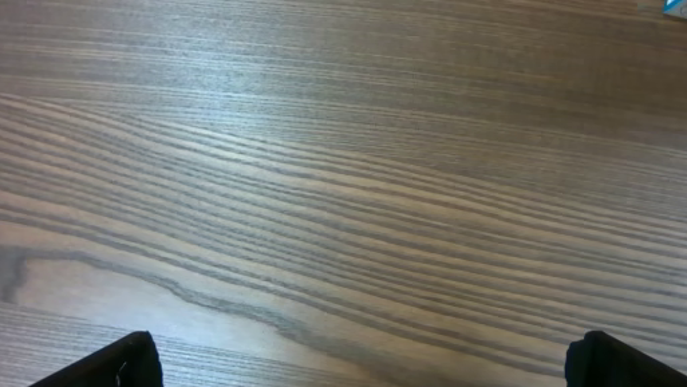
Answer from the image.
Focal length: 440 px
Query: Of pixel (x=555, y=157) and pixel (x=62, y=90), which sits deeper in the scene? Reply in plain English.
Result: Probably pixel (x=62, y=90).
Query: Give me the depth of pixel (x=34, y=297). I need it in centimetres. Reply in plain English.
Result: The depth is 32.9 cm.
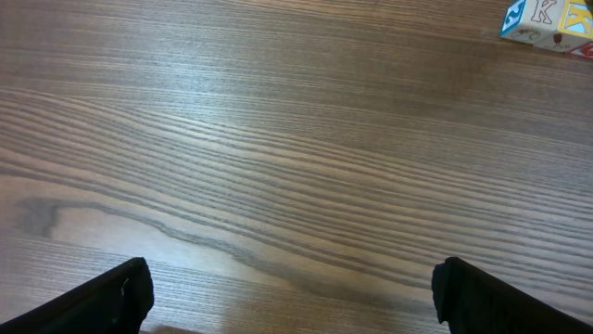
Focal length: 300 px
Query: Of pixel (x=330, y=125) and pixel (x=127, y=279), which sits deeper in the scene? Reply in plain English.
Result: Probably pixel (x=330, y=125).
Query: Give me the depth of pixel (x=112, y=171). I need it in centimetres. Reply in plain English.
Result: The depth is 31.0 cm.
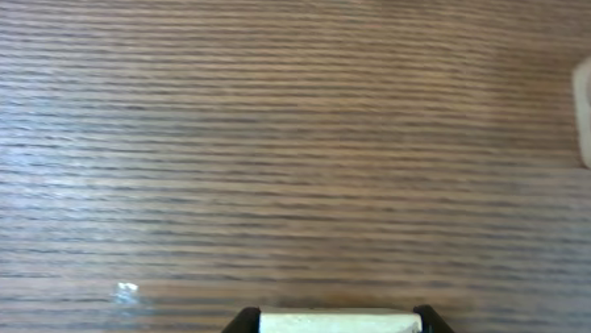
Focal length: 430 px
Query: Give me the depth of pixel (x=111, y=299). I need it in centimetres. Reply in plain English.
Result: The depth is 10.9 cm.
